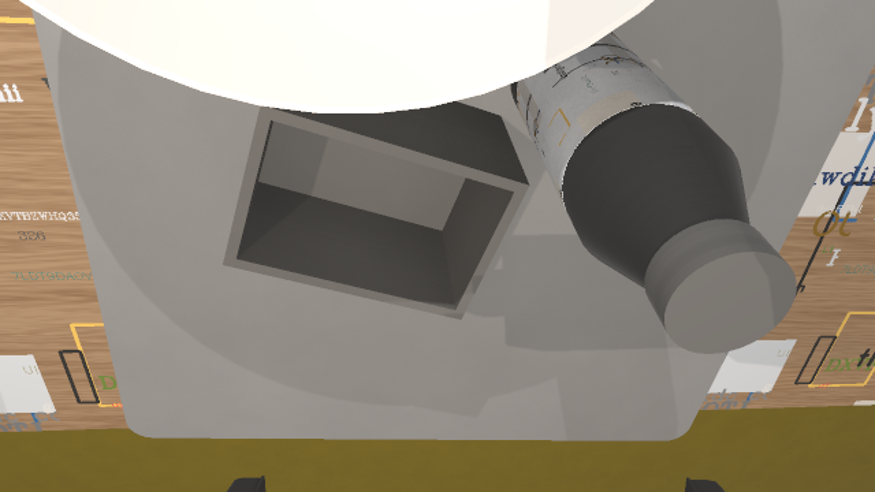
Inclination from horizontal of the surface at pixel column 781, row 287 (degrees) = 0
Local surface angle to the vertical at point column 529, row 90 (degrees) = 0
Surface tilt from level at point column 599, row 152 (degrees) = 89
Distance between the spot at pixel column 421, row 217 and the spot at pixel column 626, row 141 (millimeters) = 139
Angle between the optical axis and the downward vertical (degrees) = 35
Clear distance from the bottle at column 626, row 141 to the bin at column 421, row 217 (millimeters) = 8
